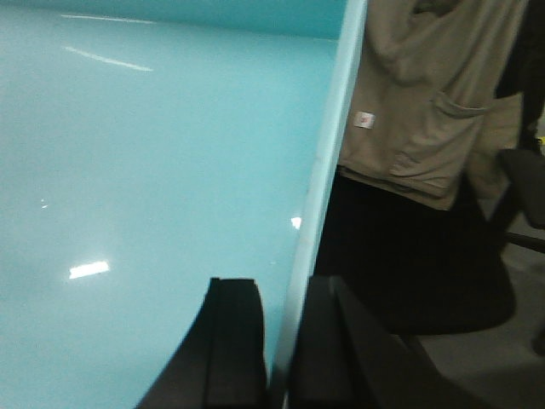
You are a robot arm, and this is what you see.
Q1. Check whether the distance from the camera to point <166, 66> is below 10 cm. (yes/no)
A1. No.

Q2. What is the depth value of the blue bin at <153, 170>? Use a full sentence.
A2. The camera sees the blue bin at <153, 170> at a depth of 21.8 cm.

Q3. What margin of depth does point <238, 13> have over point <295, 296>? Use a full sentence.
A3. The depth of point <238, 13> minus the depth of point <295, 296> comes out to 11.3 cm.

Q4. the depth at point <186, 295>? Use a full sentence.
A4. The estimated depth of point <186, 295> from the camera is 20.3 cm.

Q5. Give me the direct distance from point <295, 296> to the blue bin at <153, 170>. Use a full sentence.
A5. The distance separating point <295, 296> and the blue bin at <153, 170> is roughly 13.5 cm.

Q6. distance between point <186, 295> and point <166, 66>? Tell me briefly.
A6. The 3D distance between point <186, 295> and point <166, 66> comes to 12.0 cm.

